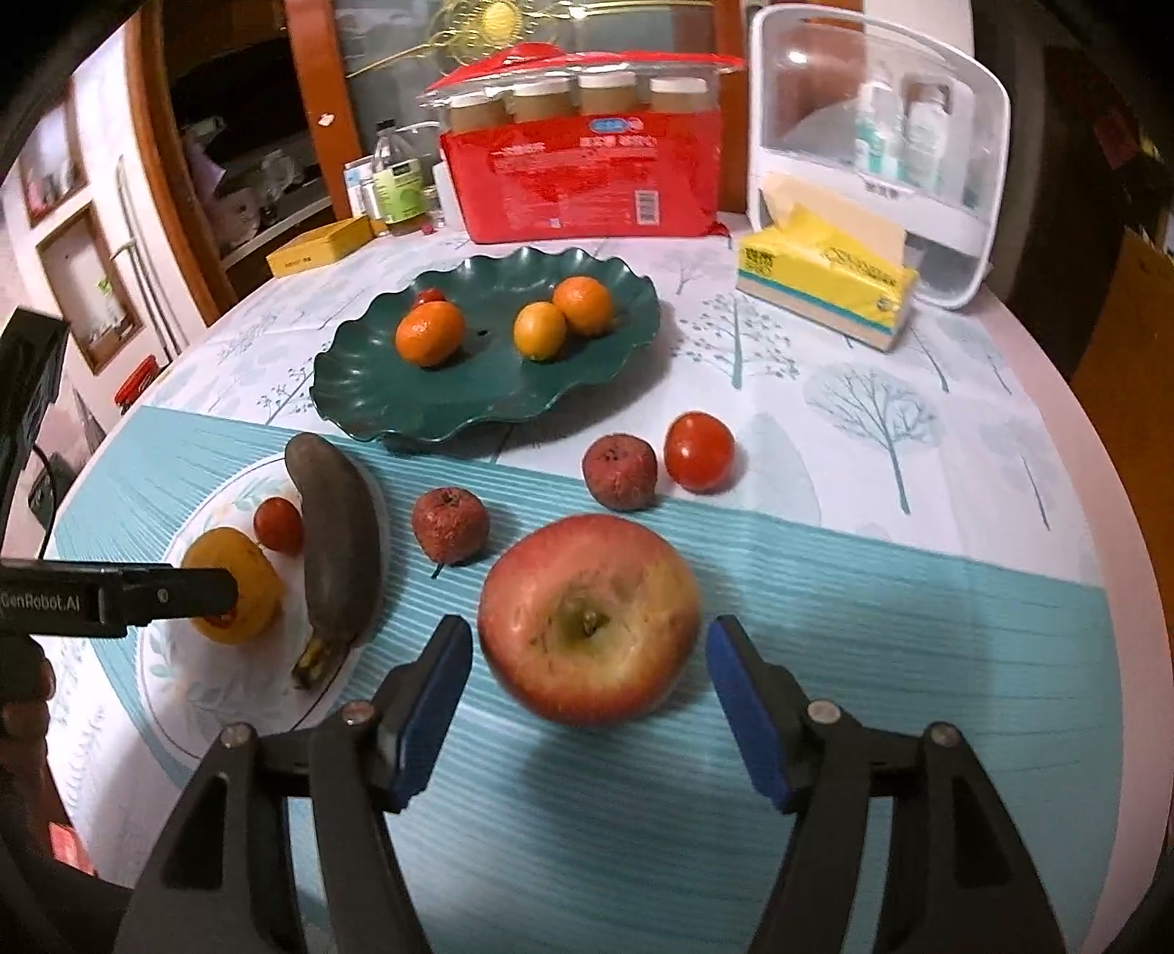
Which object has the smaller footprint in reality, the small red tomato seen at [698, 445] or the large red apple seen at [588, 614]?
the small red tomato

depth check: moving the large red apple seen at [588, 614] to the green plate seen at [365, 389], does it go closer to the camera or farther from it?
farther

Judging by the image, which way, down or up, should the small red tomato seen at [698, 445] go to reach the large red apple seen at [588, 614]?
down

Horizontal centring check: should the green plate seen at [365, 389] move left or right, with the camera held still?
right

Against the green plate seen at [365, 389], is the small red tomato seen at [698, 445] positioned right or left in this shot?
right

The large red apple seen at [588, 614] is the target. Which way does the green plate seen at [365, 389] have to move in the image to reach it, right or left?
right

